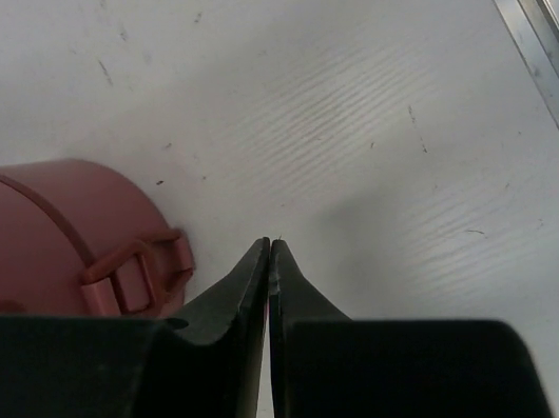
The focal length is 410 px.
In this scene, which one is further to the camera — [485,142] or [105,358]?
[485,142]

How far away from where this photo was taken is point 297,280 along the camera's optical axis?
103mm

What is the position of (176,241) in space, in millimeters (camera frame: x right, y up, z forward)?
(-57, -18, 231)

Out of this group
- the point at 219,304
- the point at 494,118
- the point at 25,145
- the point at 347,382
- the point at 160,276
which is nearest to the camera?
the point at 347,382

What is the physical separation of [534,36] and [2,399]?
221 mm

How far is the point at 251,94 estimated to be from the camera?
21.6 centimetres

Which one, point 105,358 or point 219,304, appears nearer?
point 105,358

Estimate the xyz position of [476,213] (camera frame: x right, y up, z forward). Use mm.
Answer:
(96, -2, 199)

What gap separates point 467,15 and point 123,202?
19.2cm

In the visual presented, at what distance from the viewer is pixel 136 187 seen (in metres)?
0.241

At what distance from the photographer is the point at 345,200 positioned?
214mm

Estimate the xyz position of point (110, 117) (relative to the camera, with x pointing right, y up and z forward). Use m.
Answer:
(-0.098, 0.053, 0.239)

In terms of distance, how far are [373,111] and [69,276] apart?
0.509ft

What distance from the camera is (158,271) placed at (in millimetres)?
213

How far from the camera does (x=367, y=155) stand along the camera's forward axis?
0.207 metres

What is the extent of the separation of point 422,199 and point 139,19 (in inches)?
7.04

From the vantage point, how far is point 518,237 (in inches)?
7.72

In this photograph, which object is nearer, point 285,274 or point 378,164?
point 285,274

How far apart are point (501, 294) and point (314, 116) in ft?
0.424

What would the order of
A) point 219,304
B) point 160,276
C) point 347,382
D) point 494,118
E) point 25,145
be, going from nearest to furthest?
point 347,382 < point 219,304 < point 494,118 < point 160,276 < point 25,145

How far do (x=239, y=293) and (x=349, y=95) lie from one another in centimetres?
14.1

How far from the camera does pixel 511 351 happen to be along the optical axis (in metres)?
0.032

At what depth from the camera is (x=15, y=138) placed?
0.259 meters
